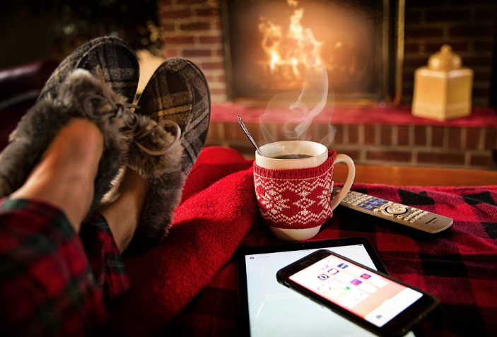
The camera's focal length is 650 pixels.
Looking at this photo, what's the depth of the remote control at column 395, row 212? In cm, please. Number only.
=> 75.6
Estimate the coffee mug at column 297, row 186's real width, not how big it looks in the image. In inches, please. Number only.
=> 4.0
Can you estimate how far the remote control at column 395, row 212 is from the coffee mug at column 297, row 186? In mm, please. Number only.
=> 134
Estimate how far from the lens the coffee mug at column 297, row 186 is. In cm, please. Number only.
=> 69.9
